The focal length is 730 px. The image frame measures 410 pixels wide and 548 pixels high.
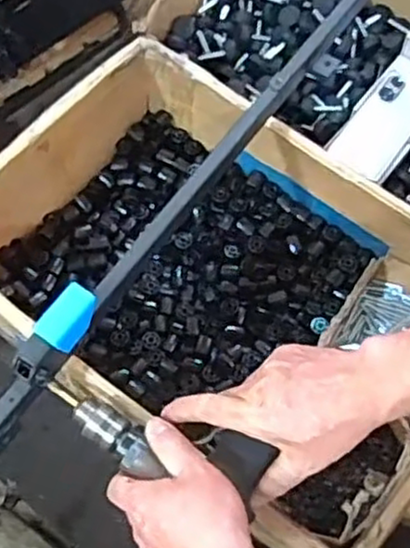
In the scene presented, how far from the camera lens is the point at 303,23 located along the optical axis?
3.153 ft

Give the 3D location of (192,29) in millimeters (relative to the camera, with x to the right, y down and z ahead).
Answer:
(-15, -318, 959)

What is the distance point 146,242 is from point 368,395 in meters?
0.275

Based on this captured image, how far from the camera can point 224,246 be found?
85.0 cm

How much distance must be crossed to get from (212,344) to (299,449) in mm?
281

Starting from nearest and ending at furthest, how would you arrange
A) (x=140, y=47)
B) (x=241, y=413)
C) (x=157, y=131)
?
(x=241, y=413), (x=140, y=47), (x=157, y=131)

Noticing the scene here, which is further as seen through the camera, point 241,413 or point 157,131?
point 157,131

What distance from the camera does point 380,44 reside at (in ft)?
3.215

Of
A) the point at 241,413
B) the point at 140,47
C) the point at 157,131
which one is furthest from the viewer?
the point at 157,131

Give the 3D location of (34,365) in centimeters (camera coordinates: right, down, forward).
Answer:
(-13.5, 7.4, 58.3)

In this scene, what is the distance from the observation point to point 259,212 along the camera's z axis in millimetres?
858

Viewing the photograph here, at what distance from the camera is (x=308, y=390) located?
1.822ft

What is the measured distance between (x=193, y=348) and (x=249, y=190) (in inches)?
7.82

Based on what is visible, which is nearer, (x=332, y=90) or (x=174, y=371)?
(x=174, y=371)

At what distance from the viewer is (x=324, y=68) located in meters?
0.756

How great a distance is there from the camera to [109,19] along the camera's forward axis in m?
1.758

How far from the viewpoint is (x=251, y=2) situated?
99.2 centimetres

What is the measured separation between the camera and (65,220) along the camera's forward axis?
2.843 ft

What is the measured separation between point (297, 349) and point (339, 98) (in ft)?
1.532

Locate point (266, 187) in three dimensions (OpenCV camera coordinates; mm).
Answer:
(74, -102, 862)

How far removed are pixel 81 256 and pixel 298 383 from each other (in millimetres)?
380

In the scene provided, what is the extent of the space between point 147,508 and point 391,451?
317 mm

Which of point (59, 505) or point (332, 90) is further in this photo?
point (332, 90)
